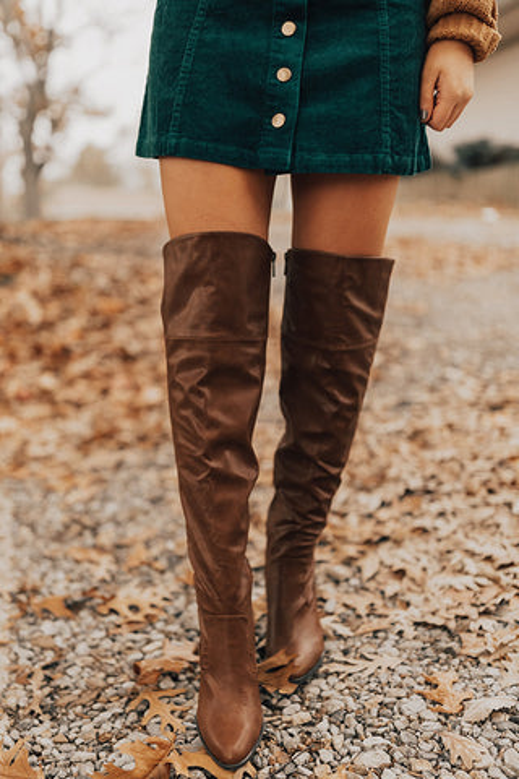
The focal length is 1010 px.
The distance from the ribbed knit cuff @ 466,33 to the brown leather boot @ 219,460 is 0.62 meters.
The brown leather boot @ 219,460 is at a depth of 1.32 meters.
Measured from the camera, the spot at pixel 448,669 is 1.50 meters away.
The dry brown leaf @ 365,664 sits 1.53 meters from the camera.
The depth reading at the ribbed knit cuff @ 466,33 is 1.26 meters.
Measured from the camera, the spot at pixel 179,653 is 1.61 meters away.
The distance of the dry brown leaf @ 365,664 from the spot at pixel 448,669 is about 0.12 meters.
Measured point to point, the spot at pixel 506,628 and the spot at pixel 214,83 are 0.90 meters apart.
